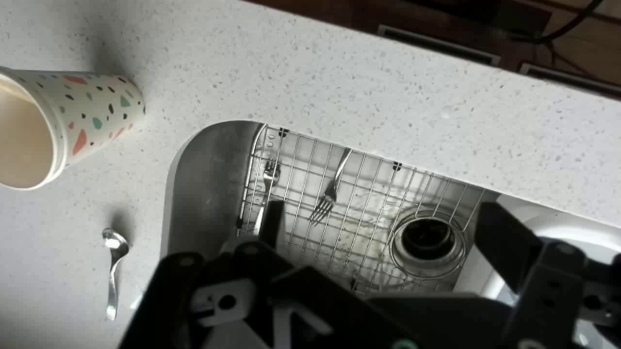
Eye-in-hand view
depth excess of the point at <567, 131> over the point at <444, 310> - 20.0 centimetres
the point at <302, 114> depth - 32.6 centimetres
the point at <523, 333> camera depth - 7.2 centimetres
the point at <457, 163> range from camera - 31.7 centimetres
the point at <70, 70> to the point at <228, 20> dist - 17.8 centimetres
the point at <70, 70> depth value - 35.6 centimetres
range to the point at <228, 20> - 31.0 centimetres
